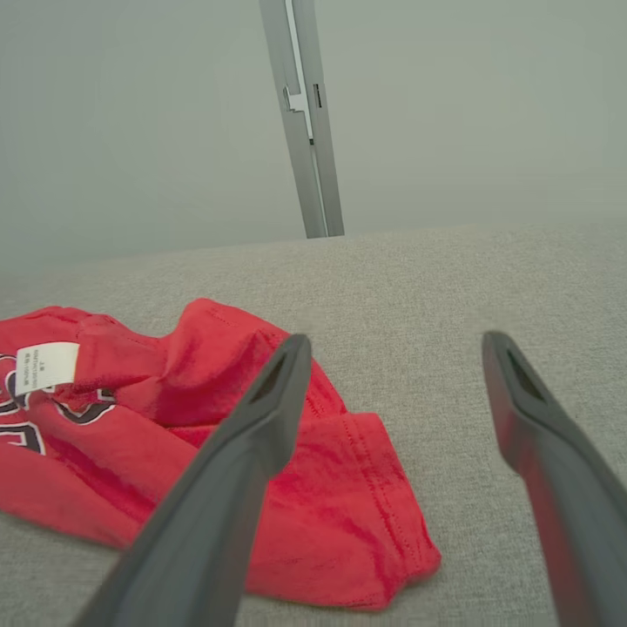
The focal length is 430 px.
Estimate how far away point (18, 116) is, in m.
0.639
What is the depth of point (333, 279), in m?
0.386
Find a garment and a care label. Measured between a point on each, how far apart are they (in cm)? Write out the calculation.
Garment: at (72, 451), depth ≈ 22.5 cm
Care label: at (45, 360), depth ≈ 22.2 cm
Offset across the image ≈ 5.1 cm
Depth offset = 22.5 - 22.2 = 0.3 cm
Straight-line distance = √(offset across the image² + depth offset²) = √(5.1² + 0.3²) = 5.1 cm
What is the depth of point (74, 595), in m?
0.179
